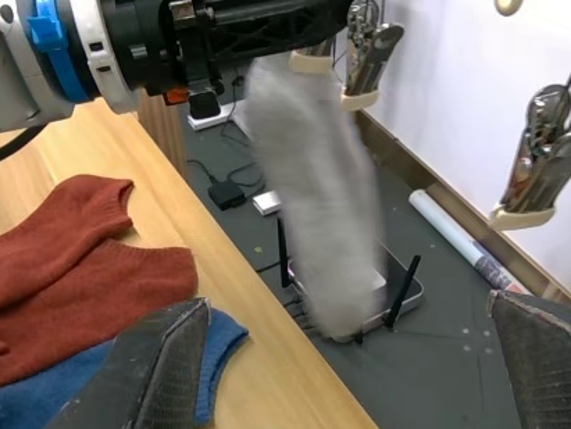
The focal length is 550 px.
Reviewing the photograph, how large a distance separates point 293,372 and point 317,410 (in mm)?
32

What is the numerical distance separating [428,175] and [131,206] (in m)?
1.022

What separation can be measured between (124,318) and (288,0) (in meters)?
0.259

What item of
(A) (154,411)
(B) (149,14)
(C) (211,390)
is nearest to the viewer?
(A) (154,411)

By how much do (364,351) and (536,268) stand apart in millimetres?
410

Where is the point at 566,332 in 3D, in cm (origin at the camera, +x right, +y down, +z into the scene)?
(4.1, 1.7, 7.6)

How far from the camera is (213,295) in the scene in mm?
418

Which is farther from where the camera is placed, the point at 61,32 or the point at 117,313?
the point at 117,313

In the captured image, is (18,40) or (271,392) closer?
(18,40)

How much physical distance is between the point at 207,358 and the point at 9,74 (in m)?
0.211

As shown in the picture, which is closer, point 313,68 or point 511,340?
point 511,340

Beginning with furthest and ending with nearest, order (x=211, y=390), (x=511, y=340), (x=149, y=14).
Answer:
(x=211, y=390)
(x=149, y=14)
(x=511, y=340)

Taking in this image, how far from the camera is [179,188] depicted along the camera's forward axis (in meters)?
0.514

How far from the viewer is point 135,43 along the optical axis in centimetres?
23.4

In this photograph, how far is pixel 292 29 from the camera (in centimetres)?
23.8

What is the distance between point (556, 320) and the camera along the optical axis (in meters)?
0.081

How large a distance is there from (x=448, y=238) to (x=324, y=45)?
112.1 cm

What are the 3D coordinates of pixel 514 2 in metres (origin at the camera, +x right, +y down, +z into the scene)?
(0.085, -0.079, 0.202)

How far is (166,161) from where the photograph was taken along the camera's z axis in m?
0.544

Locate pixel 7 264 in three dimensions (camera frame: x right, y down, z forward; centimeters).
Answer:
(-21.4, 3.9, 42.0)

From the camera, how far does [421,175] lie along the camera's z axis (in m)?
1.406

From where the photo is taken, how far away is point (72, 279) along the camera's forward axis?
0.421 metres

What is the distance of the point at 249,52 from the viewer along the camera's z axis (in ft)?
0.790
